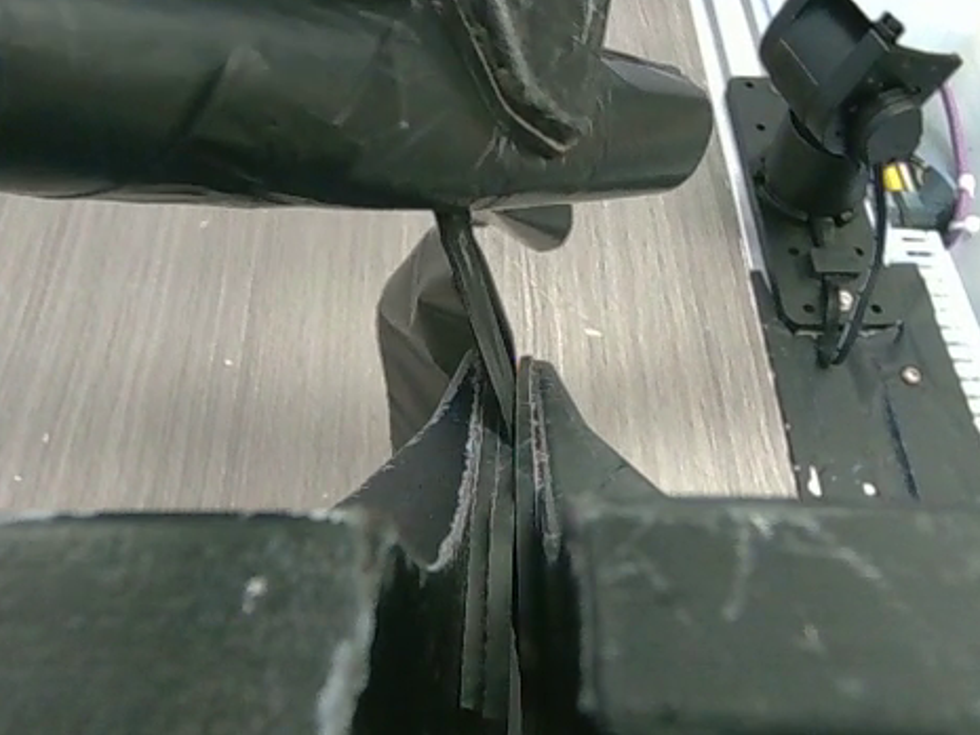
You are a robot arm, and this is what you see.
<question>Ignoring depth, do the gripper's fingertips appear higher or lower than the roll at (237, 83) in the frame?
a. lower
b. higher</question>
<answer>a</answer>
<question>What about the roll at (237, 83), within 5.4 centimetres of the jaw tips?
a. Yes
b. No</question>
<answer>b</answer>
